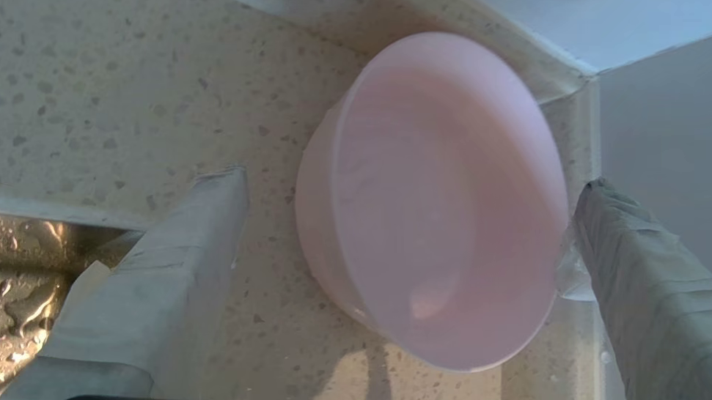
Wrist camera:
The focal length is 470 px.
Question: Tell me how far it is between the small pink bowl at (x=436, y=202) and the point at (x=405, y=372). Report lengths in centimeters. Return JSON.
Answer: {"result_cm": 8.1}

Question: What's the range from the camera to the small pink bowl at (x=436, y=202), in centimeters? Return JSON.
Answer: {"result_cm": 22.0}

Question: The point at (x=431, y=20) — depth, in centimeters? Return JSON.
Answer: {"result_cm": 19.8}

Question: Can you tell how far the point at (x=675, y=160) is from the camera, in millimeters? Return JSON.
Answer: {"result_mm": 221}

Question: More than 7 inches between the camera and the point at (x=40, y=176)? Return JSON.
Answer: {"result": false}

